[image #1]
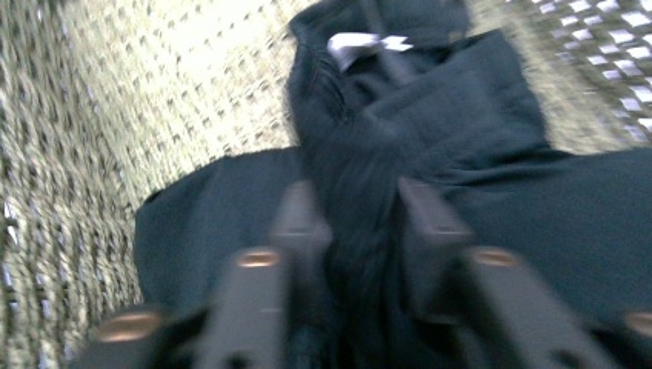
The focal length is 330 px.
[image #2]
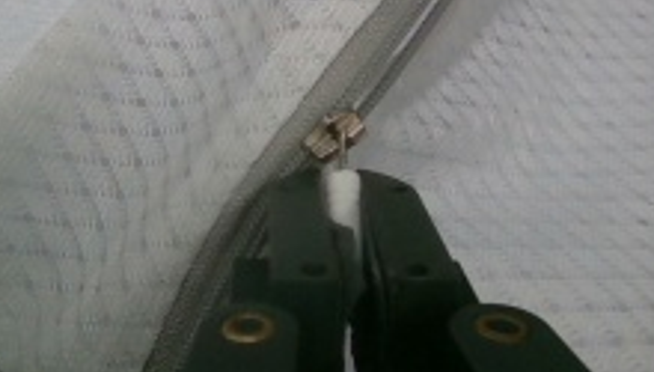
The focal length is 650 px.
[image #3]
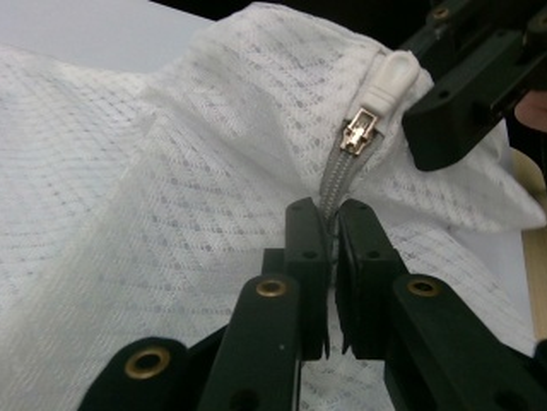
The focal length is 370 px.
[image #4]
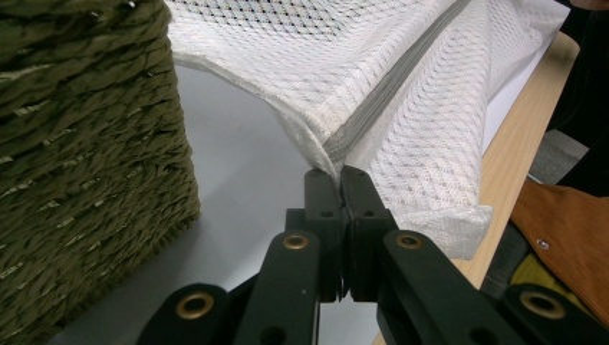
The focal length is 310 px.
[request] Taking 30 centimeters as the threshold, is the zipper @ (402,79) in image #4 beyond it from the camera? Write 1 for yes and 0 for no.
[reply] 0
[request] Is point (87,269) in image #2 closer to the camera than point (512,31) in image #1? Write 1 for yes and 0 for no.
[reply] 1
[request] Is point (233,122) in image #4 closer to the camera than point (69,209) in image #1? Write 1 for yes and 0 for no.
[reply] 0
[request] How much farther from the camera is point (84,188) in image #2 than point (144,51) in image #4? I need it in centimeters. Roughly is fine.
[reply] 4 centimeters
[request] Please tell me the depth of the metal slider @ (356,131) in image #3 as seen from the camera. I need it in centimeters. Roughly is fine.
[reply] 9 centimeters
